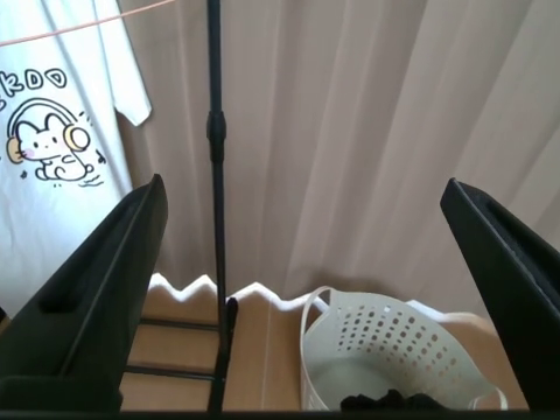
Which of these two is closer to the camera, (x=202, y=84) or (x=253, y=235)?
(x=202, y=84)

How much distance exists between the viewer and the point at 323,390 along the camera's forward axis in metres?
1.15

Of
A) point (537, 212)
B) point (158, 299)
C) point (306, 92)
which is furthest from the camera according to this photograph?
point (158, 299)

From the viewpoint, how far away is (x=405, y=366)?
1125mm

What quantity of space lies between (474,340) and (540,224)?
525mm

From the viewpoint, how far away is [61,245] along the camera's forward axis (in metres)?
0.89

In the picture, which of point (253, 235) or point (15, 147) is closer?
point (15, 147)

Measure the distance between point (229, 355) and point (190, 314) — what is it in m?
0.22

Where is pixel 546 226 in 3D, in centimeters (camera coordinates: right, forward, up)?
(75.6, 106.7, -4.8)

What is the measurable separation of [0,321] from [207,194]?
82.3cm

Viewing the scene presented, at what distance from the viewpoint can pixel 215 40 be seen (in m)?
0.54

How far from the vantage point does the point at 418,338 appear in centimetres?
105.7

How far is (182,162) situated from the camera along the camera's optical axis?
3.309 feet

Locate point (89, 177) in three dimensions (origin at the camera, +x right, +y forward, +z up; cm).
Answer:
(-40.0, 79.4, 6.8)

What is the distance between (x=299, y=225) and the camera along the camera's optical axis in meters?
1.07

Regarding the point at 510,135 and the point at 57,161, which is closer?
the point at 57,161

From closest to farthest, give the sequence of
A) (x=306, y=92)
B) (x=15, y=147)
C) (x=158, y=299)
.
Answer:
(x=15, y=147), (x=306, y=92), (x=158, y=299)

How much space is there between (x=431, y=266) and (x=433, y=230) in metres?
0.19

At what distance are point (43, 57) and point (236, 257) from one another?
30.50 inches

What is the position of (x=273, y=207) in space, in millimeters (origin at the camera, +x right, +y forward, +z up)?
(-16, 1101, 9)

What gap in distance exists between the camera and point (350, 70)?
0.78 meters

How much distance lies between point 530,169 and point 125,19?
3.216ft

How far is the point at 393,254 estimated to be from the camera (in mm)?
1184
